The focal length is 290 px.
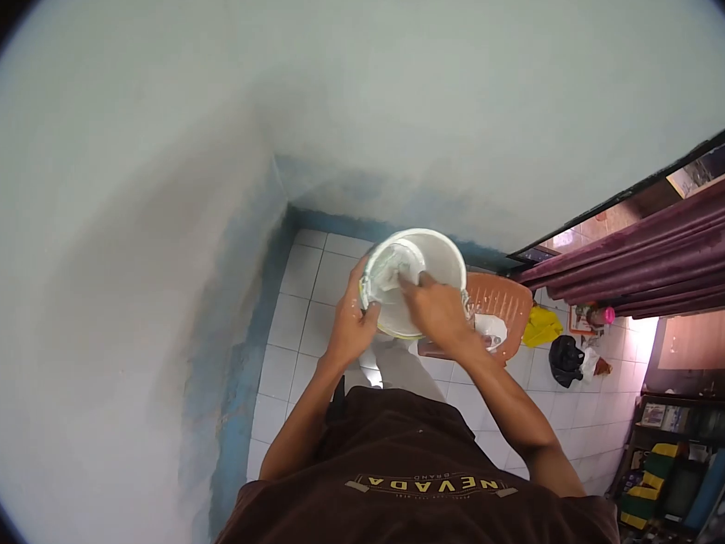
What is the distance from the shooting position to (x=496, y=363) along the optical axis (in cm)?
37.3

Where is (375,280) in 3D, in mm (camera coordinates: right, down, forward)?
(23, 15, 519)

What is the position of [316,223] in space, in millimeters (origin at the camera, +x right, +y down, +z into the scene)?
(-248, -261, 1517)

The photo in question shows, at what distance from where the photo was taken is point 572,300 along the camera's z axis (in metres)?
1.467

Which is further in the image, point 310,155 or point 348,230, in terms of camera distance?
point 348,230

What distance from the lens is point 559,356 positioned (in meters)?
1.444

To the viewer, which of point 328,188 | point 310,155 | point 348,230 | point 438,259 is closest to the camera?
point 438,259

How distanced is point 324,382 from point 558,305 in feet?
6.023

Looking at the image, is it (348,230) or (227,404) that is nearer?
(227,404)

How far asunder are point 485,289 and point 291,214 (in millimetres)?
981

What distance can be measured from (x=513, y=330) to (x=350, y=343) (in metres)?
1.054

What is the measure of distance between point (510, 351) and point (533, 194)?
0.717m

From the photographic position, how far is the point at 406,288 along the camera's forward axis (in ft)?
1.487

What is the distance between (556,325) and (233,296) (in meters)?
1.677

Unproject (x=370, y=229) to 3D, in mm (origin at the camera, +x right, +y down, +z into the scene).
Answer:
(43, -222, 1493)

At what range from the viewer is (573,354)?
1.434m

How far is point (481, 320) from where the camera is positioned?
116.2cm

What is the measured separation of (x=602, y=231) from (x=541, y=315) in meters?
1.236

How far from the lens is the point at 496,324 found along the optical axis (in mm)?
1141

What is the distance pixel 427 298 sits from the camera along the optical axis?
1.336 ft

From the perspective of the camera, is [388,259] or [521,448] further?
[388,259]

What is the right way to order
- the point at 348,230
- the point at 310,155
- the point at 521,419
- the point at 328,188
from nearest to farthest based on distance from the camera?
the point at 521,419 → the point at 310,155 → the point at 328,188 → the point at 348,230

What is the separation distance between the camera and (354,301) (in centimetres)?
41.7
